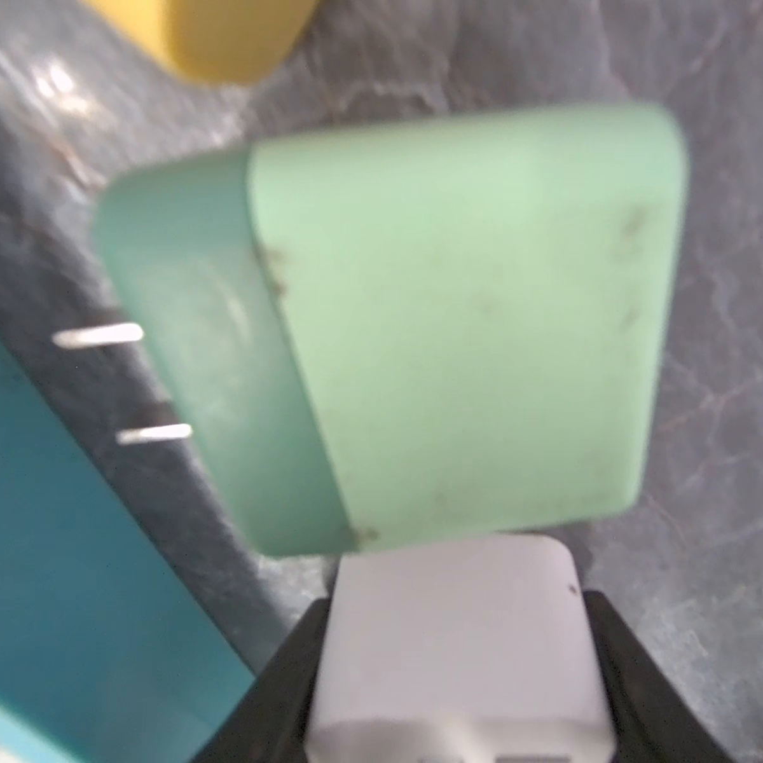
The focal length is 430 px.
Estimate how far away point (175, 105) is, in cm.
5.0
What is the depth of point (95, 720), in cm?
7.1
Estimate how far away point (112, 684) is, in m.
0.075
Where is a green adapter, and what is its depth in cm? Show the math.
Location: (397, 295)
Endpoints: (154, 360), (668, 307)
Apparent size = sqrt((668 - 154)**2 + (360 - 307)**2) = 517 px
Real size ~ 4.4 cm
Depth = focal length * real size / apparent size = 430 * 4.4 / 517 = 3.7 cm
